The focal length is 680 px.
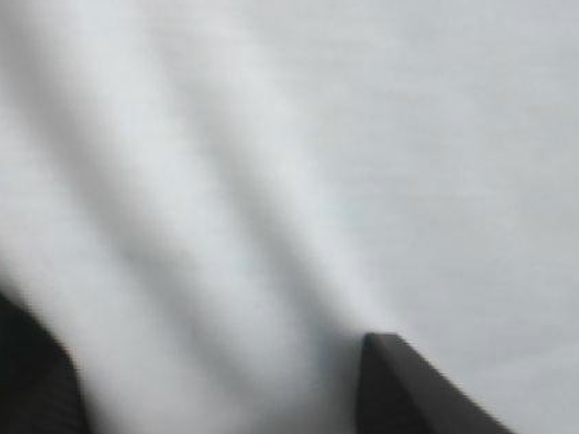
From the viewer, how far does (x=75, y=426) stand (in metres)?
0.103

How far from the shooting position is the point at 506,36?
12.8cm

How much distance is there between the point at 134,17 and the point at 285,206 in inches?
1.63

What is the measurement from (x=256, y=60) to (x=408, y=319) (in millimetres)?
57

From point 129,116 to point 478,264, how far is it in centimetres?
7.2

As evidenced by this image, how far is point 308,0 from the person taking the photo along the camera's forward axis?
0.119 m

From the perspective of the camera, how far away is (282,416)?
0.128 metres

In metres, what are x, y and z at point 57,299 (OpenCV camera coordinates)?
(-0.038, 0.014, 0.110)

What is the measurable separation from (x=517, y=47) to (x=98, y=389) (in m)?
0.097

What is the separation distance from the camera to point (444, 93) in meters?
0.128

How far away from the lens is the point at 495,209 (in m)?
0.134

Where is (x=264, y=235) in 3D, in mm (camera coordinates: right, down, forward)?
(-4, 3, 121)

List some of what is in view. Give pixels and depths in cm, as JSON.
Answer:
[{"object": "T-shirt", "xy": [314, 154], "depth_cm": 12.4}]

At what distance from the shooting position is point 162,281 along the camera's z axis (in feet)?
0.386

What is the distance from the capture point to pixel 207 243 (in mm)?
121
